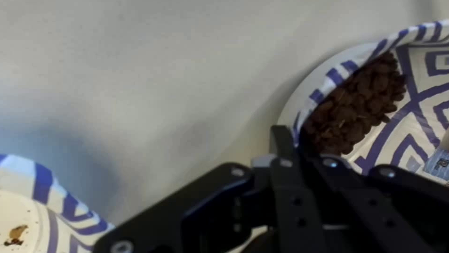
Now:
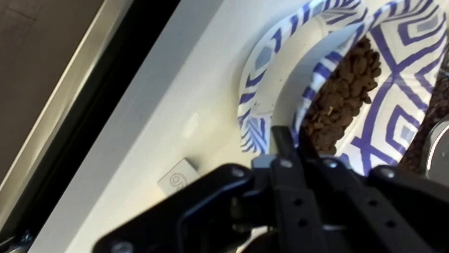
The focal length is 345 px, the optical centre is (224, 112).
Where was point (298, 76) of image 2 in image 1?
moved
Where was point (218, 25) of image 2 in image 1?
out of view
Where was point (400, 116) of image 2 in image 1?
moved
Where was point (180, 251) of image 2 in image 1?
on the gripper
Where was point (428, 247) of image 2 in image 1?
on the gripper
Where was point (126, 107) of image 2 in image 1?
out of view
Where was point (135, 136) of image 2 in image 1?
out of view
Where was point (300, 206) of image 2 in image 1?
on the gripper
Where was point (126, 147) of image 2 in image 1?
out of view
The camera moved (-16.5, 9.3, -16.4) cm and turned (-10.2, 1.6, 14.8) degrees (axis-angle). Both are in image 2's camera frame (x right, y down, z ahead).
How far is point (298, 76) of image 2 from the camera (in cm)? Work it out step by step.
In image 1: it moved, so can't triangulate
Depth ≈ 17.6 cm
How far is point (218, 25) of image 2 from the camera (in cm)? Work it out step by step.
In image 1: out of view, so can't triangulate
Depth ≈ 23.1 cm
